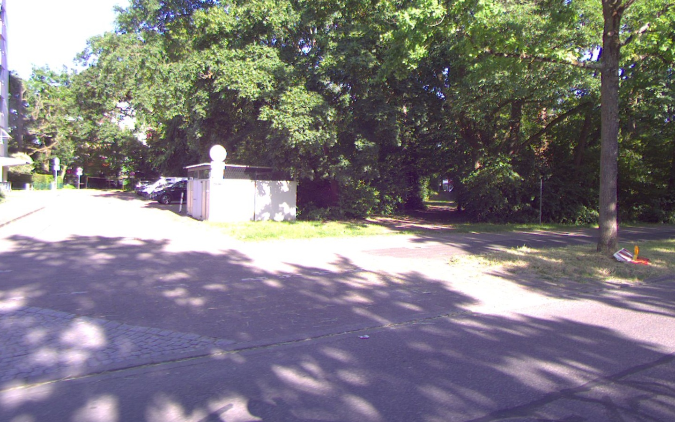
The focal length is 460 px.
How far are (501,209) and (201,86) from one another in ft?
50.4

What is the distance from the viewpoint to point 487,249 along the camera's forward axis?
1088 cm

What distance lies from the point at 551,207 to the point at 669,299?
17.4 meters

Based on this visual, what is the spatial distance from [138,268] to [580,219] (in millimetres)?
19453

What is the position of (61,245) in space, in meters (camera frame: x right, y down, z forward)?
(-5.77, 0.69, 9.31)

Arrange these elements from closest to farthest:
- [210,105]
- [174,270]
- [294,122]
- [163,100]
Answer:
[174,270] < [294,122] < [210,105] < [163,100]

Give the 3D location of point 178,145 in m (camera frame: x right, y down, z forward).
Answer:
(-16.30, -6.39, 46.06)

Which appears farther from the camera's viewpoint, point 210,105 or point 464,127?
point 464,127

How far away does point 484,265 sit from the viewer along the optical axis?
9.45 m

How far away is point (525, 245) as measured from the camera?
11671 mm

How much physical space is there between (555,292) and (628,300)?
978 millimetres

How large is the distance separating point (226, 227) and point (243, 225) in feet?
2.10

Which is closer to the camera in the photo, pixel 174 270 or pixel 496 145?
pixel 174 270

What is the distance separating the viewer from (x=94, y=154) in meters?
70.6

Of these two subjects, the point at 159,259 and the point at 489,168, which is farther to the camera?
the point at 489,168

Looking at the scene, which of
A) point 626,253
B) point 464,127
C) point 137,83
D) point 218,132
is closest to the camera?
point 626,253

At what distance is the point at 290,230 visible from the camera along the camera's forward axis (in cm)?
1299

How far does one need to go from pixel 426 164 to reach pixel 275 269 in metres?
33.7

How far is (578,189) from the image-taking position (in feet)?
76.5

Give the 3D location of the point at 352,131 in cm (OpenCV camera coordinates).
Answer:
(55, -289, 1732)

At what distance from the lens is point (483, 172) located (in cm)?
2156

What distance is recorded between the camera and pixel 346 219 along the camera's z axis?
59.8 ft

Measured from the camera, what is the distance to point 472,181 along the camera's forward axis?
23659mm
